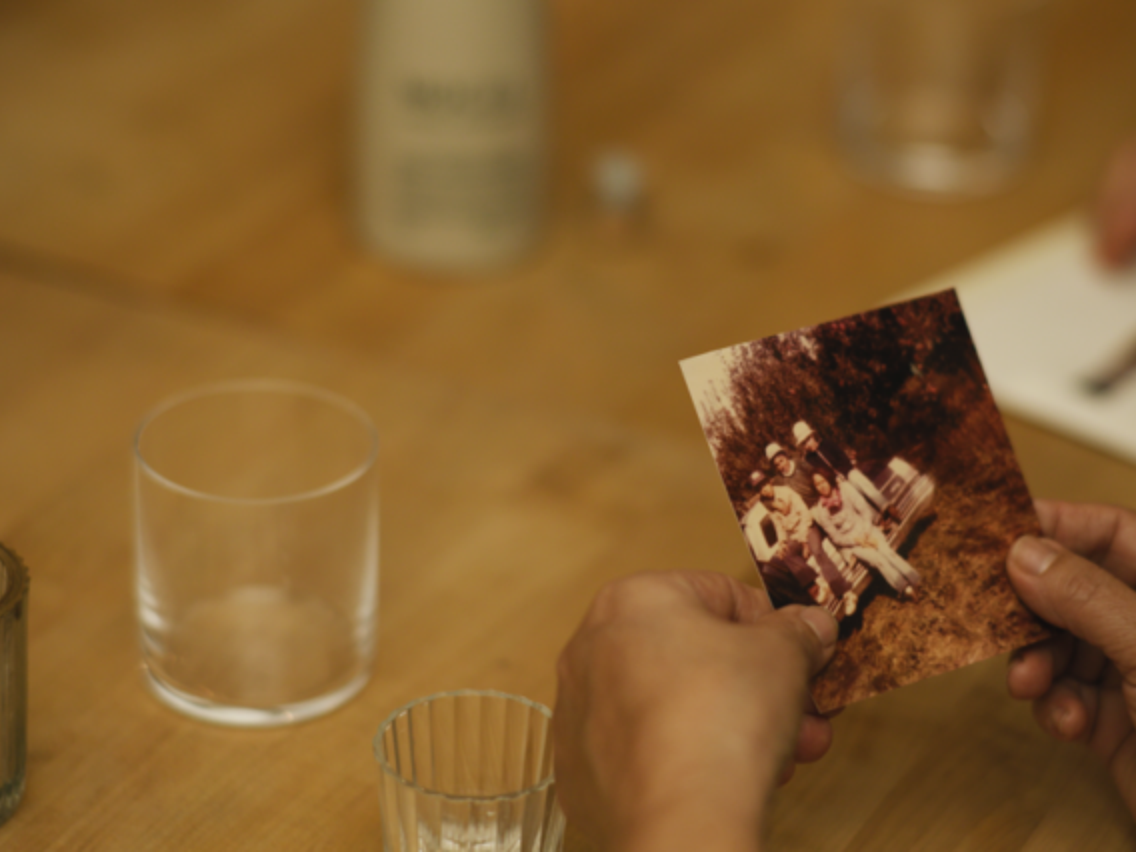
For the log: distance between the white notepad @ (1101, 321) and the surface at (883, 403)?
Answer: My estimate is 29.2 cm.
Does the empty glass tumbler @ (259, 553) sit beyond the 100 cm mark from the camera? Yes or no?
Answer: no
For this image, determine the depth of the bottle label @ (467, 189).
Answer: The depth is 94.4 cm.
